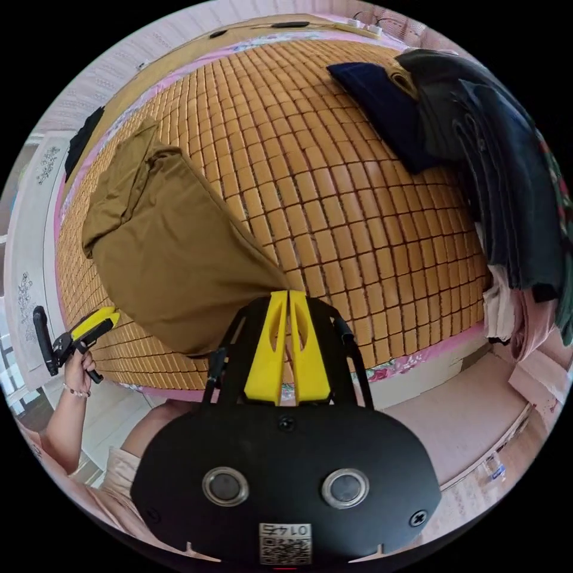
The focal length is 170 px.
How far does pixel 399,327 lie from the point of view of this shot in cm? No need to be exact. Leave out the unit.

20

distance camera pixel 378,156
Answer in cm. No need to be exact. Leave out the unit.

16

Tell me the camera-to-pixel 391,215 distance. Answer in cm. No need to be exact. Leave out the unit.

18

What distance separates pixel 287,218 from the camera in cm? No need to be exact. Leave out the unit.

20

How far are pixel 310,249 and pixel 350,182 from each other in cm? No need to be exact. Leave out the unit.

10

